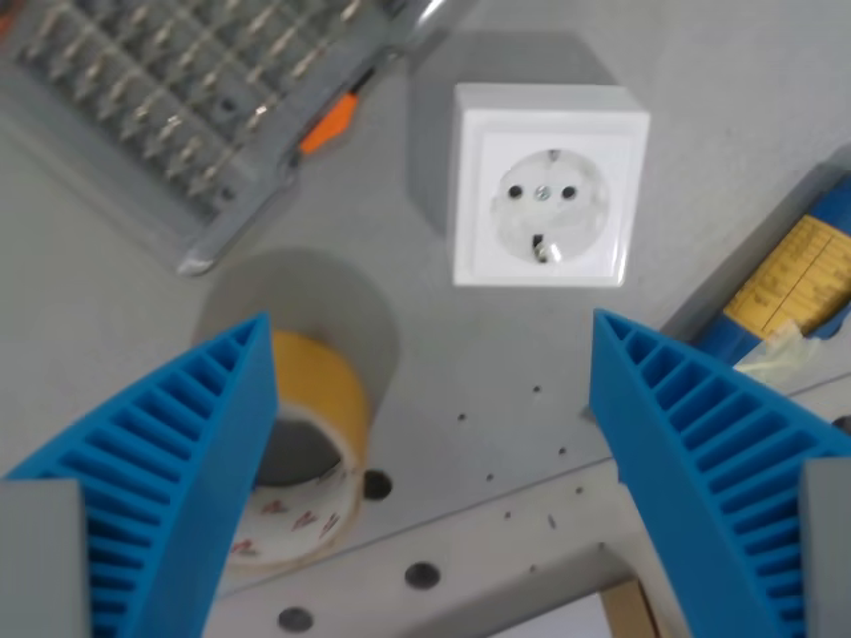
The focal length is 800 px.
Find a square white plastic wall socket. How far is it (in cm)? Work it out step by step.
Position in the image: (548, 156)
Opposite edges: (546, 285), (550, 86)
Size in the image = sqrt((550 - 546)^2 + (285 - 86)^2) = 199 px
Actual size ≈ 7.2 cm
Distance = focal length * actual size / size in the image = 800 * 7.2 / 199 = 28.9 cm
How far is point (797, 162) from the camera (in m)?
0.319
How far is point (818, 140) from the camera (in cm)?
31.5
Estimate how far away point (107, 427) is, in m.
0.107
